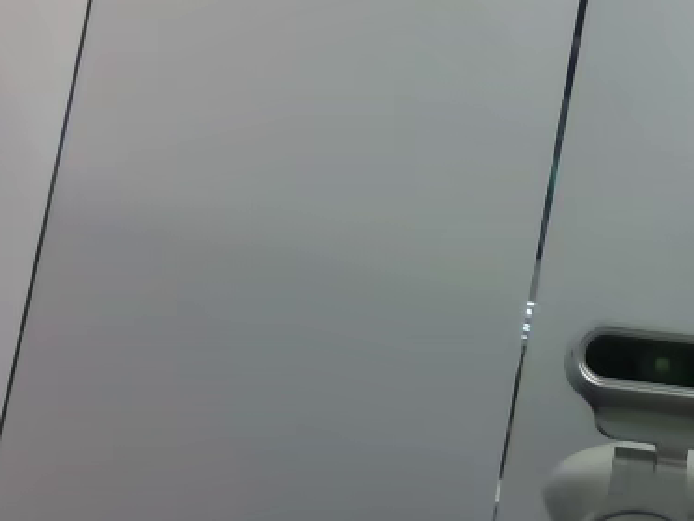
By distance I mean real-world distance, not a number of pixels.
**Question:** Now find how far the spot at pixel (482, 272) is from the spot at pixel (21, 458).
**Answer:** 408 mm

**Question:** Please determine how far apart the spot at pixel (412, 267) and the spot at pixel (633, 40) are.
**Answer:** 517 mm

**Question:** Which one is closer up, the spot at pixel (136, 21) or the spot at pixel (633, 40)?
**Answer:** The spot at pixel (136, 21)

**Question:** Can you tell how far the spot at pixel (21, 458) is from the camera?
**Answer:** 946 mm

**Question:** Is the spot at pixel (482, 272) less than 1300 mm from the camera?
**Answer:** Yes

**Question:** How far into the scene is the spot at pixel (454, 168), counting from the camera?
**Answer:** 934 mm

